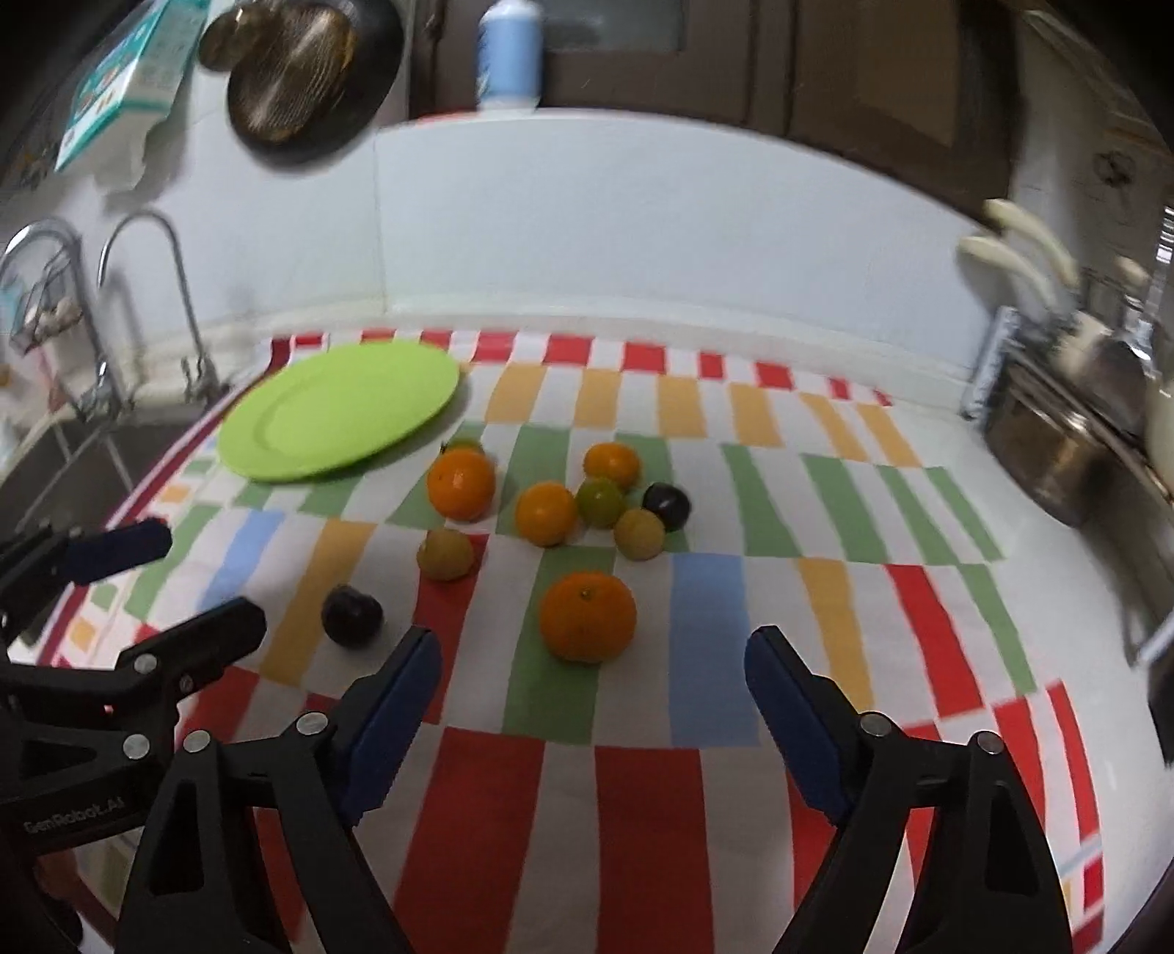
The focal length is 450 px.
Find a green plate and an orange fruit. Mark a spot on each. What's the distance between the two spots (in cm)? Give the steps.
Green plate: pixel (340, 405), depth ≈ 33.9 cm
Orange fruit: pixel (588, 610), depth ≈ 17.8 cm
Difference across the image ≈ 25.1 cm
Depth difference = 33.9 - 17.8 = 16.1 cm
Total distance = sqrt(difference across the image^2 + depth difference^2) = sqrt(25.1^2 + 16.1^2) = 29.8 cm
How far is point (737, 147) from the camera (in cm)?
30.3
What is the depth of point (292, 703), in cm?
15.7
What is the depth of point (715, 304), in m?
0.41
